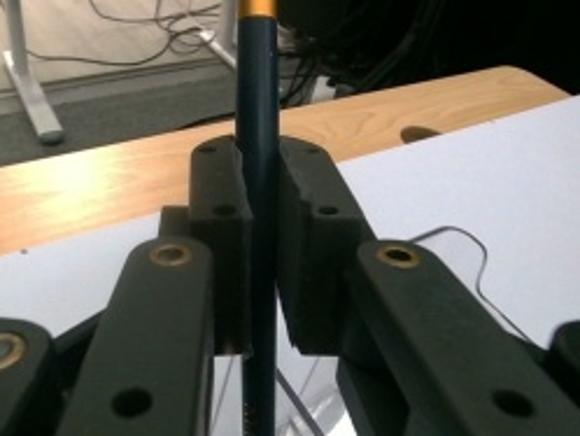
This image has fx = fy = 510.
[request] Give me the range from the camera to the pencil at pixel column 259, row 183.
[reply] About 0.106 metres from the camera.
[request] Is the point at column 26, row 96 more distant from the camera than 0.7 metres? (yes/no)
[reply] Yes.
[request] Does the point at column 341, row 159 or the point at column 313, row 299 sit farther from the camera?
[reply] The point at column 341, row 159, by depth.
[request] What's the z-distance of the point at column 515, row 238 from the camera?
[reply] 0.353 metres from the camera.
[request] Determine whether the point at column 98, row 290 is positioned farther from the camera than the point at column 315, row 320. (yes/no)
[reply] Yes.
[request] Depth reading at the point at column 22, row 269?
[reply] It's 0.242 metres away.
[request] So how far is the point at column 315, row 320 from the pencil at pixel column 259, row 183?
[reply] 0.031 metres
